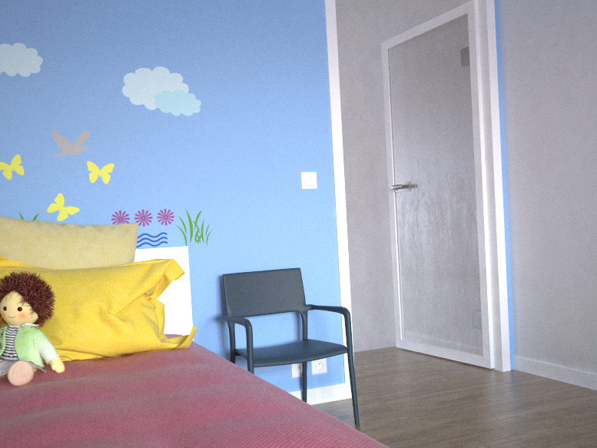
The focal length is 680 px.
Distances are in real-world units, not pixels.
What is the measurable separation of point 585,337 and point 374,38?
2754mm

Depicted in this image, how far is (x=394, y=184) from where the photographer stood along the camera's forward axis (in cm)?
456

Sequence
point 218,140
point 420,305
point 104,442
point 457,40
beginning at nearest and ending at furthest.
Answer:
point 104,442 → point 218,140 → point 457,40 → point 420,305

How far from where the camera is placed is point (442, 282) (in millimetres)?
4154

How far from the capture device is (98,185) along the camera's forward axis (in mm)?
2930

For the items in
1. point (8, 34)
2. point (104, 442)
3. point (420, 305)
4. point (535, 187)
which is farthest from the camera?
point (420, 305)

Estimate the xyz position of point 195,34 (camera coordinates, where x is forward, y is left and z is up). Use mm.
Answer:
(3110, 462, 852)

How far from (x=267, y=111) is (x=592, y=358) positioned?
1968 millimetres

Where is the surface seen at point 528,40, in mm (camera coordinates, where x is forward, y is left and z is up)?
(3573, -1207, 964)

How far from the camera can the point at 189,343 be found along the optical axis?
7.87 feet

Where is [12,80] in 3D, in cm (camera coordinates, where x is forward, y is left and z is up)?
(281, 115, 58)

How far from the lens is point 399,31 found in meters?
4.73

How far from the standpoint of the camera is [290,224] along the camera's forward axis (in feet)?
10.7

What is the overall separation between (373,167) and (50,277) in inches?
129

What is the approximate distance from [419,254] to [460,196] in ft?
1.80

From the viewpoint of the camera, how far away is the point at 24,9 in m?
2.84

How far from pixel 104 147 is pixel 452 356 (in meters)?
2.38

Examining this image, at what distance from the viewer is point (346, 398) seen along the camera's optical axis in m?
3.35

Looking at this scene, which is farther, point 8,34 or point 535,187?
point 535,187

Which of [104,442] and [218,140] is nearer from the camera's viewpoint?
[104,442]

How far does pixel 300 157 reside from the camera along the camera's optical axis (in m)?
3.30

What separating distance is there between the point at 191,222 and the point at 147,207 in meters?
0.20

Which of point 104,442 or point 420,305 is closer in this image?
point 104,442
